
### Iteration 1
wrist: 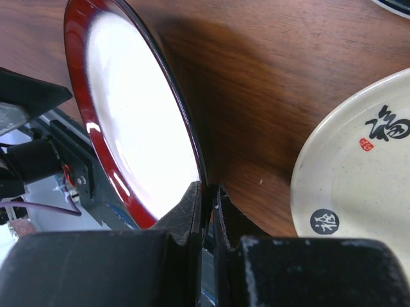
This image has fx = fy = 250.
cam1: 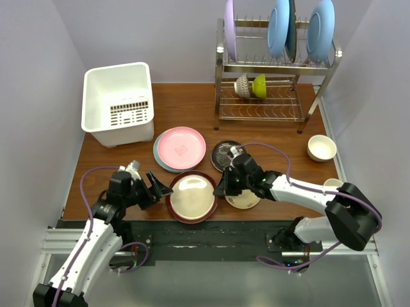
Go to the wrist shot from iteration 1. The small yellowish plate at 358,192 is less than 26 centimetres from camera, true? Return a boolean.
True

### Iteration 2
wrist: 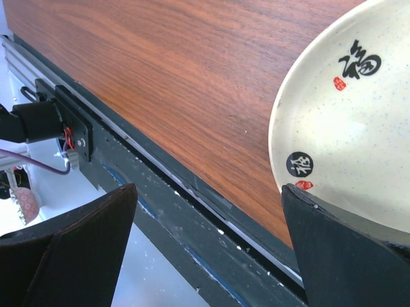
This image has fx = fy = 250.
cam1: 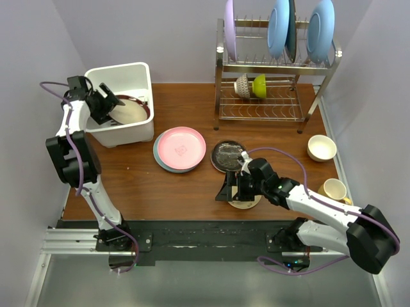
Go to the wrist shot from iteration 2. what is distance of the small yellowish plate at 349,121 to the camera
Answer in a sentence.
Seen from the camera, the small yellowish plate at 349,121 lies at a depth of 14.3 centimetres.
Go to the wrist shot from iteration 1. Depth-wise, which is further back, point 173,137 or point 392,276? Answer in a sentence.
Depth comparison of point 173,137 and point 392,276: the farther is point 173,137.
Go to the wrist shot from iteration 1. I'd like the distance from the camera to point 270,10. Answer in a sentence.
The camera sees point 270,10 at a depth of 14.3 centimetres.
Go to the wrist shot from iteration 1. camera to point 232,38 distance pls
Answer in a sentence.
Along the camera's viewing axis, point 232,38 is 16.3 centimetres out.
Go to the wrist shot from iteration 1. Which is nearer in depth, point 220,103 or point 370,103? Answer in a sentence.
Comparing how far point 220,103 and point 370,103 are from the camera, the nearer is point 370,103.
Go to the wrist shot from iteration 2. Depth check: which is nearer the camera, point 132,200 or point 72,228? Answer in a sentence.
Comparing point 132,200 with point 72,228, the nearer to the camera is point 72,228.
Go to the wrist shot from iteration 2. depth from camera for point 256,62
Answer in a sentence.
Point 256,62 appears at a camera distance of 17.4 centimetres.
